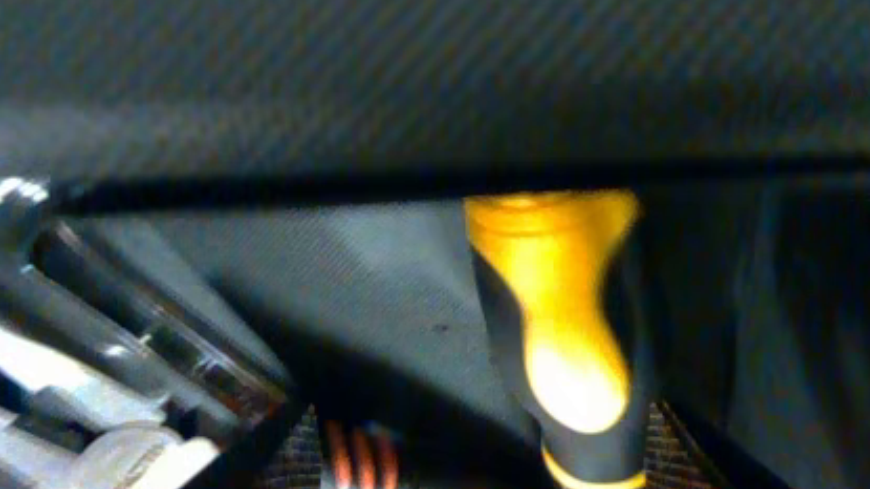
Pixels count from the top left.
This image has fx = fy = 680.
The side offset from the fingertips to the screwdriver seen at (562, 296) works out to one centimetre right.
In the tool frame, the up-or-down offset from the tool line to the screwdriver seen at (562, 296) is two centimetres up.
